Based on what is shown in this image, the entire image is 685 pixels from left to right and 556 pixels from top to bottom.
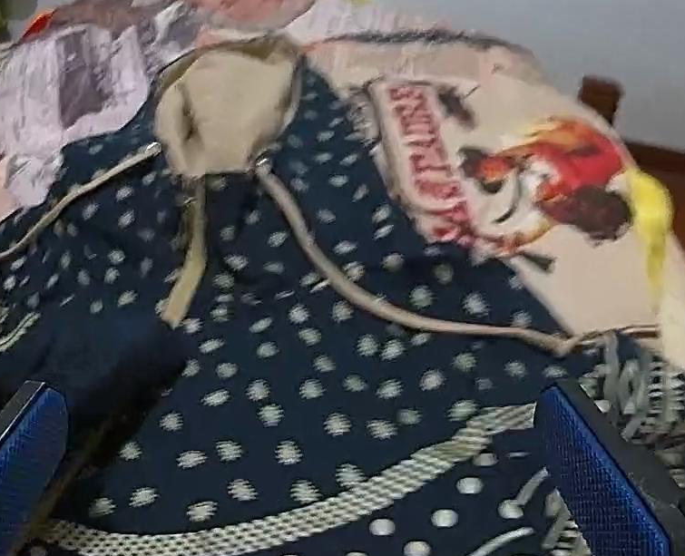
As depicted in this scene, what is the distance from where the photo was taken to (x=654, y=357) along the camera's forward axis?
0.870 feet

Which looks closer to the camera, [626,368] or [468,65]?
[626,368]

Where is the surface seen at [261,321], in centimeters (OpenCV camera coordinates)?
(-4.8, 2.6, 32.8)

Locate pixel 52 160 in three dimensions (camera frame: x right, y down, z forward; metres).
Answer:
(-0.249, -0.098, 0.424)

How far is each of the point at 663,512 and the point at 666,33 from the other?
1626 millimetres

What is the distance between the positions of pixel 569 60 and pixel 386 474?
4.809 ft

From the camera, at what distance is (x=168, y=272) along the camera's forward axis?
35.6cm

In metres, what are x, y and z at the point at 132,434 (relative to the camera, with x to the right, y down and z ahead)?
(-0.107, 0.084, 0.269)

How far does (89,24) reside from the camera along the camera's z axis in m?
0.64

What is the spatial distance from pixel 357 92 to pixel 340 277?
0.24 m

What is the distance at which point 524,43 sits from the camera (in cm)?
137.4

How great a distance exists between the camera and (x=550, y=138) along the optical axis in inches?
18.75

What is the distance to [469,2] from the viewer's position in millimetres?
1321

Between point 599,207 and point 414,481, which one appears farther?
point 599,207

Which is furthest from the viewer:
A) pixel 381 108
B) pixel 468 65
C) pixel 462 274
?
pixel 468 65

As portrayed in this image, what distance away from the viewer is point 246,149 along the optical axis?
372mm

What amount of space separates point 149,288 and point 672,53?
1.56 m

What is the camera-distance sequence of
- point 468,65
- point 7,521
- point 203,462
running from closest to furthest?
point 7,521 < point 203,462 < point 468,65

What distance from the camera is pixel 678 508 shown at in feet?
0.24

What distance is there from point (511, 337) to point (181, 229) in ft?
0.72

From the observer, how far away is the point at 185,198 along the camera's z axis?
1.142ft

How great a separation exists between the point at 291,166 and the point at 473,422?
21.5 cm

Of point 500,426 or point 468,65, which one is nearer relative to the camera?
point 500,426
